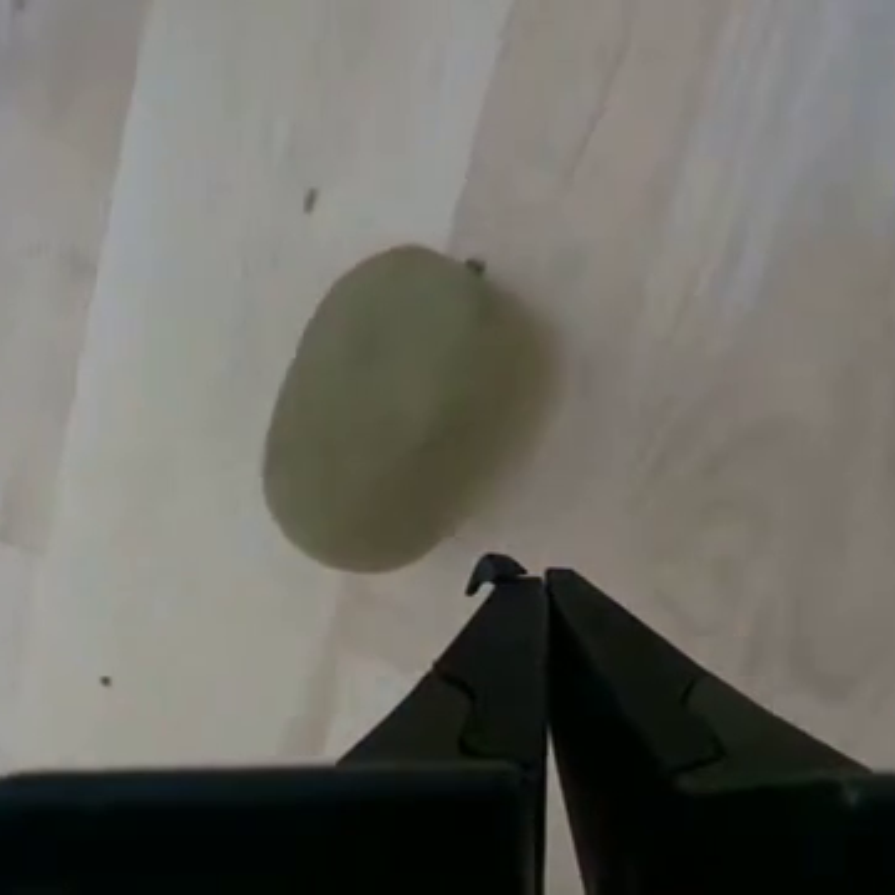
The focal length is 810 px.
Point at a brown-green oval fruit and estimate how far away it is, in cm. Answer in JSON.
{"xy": [408, 396], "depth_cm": 15.3}
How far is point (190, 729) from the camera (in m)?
0.22
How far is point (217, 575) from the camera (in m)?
0.21
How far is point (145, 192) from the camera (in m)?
0.21
